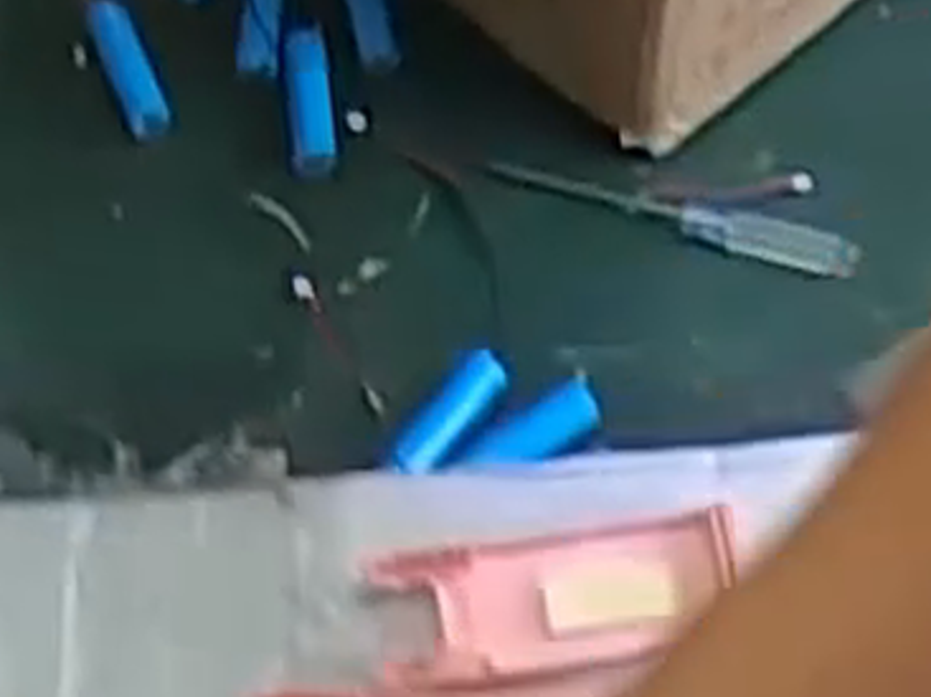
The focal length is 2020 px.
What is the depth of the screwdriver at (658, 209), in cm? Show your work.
Edge pixels: (487, 165), (859, 263)
True size across the view ~ 12.0 cm
Size in pixels = sqrt((859 - 487)**2 + (263 - 165)**2) = 385 px
Distance = focal length * true size / size in pixels = 2020 * 12.0 / 385 = 63.0 cm
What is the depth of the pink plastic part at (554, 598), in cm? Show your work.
Edge pixels: (367, 586), (737, 535)
True size across the view ~ 10.3 cm
Size in pixels = sqrt((737 - 367)**2 + (586 - 535)**2) = 373 px
Distance = focal length * true size / size in pixels = 2020 * 10.3 / 373 = 55.8 cm
